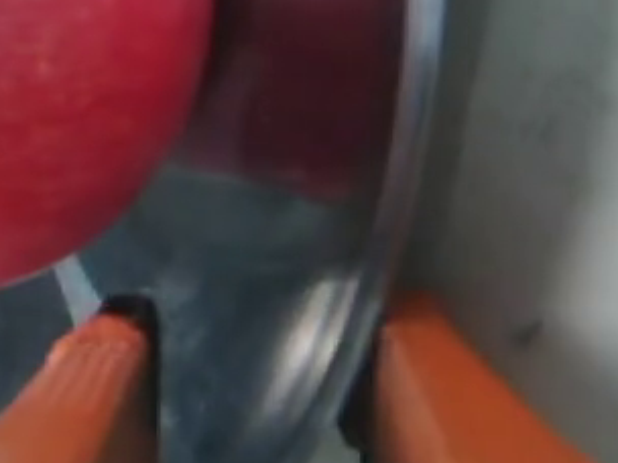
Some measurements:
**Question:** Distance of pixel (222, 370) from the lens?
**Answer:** About 15.1 centimeters.

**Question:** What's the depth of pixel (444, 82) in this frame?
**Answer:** About 11.6 centimeters.

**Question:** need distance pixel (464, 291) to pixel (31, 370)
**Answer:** About 10.2 centimeters.

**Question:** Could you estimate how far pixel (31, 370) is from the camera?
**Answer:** About 19.3 centimeters.

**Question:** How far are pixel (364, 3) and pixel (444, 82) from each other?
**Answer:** About 1.3 centimeters.

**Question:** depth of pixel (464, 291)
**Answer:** About 12.3 centimeters.

